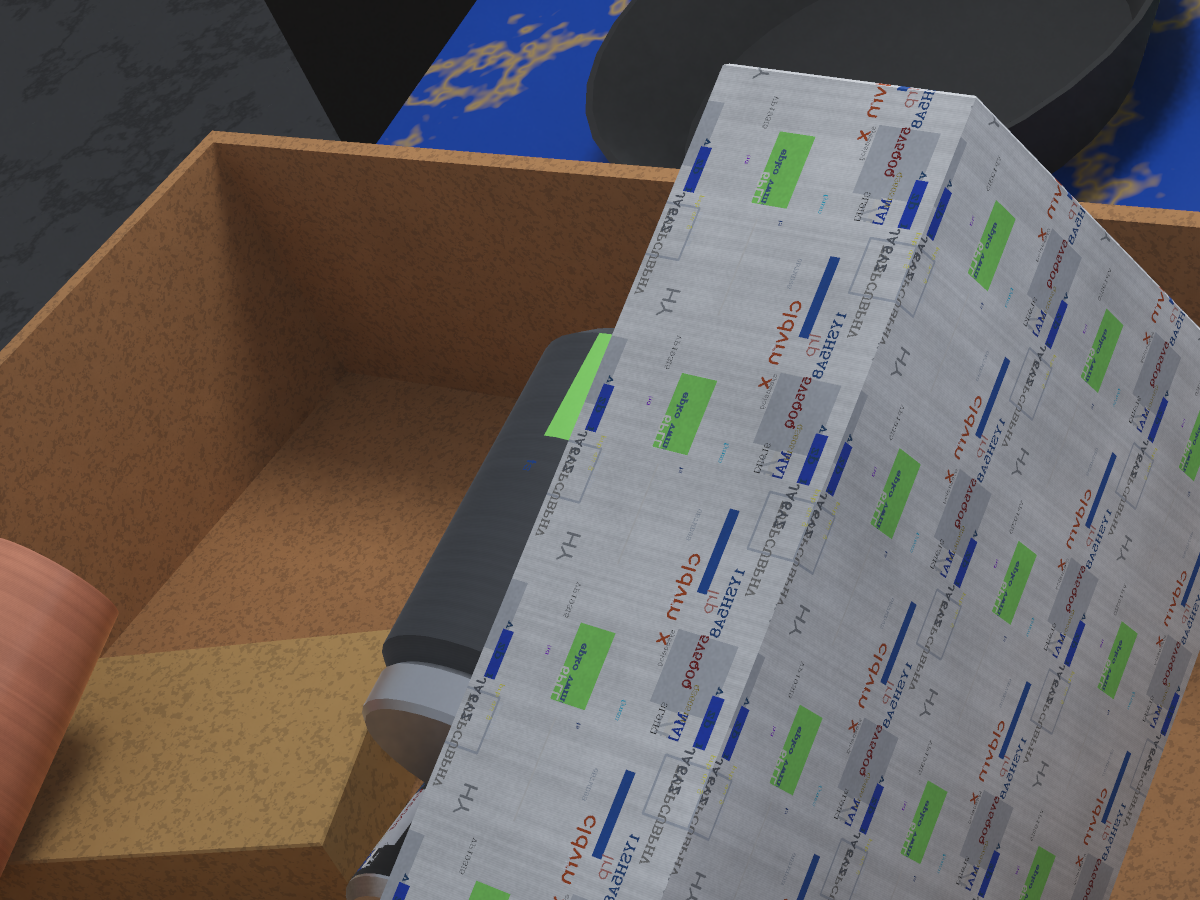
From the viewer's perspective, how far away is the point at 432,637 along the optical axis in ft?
2.379

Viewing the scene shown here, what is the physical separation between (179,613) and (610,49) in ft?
0.966

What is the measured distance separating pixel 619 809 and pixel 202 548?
553 mm

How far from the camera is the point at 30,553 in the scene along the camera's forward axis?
2.882 feet

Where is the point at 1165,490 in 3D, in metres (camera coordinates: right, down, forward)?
(0.127, 0.009, 0.614)

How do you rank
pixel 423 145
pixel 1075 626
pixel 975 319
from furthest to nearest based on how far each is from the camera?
pixel 423 145 > pixel 1075 626 > pixel 975 319

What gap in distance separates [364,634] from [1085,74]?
1.064 feet

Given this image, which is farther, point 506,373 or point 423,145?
point 423,145

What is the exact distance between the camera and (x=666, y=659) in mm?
518

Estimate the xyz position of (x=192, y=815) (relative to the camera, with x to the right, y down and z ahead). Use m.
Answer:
(-0.130, 0.117, 0.874)

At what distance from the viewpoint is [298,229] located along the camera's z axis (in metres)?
1.034

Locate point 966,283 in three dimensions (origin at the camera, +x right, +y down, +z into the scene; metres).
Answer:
(0.072, -0.033, 0.536)

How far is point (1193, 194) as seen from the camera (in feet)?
3.197

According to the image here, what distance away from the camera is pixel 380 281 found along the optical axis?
40.49 inches

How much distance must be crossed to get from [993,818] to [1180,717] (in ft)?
0.737

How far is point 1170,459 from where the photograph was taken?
2.011ft

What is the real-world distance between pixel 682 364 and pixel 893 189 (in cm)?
5.4

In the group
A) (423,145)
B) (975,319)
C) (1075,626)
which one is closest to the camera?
(975,319)

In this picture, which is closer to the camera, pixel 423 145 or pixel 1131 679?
pixel 1131 679

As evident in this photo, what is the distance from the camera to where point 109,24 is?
3.645 metres

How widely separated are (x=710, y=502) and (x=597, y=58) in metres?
0.612

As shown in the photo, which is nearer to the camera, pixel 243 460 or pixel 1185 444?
pixel 1185 444

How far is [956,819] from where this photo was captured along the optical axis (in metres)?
0.573
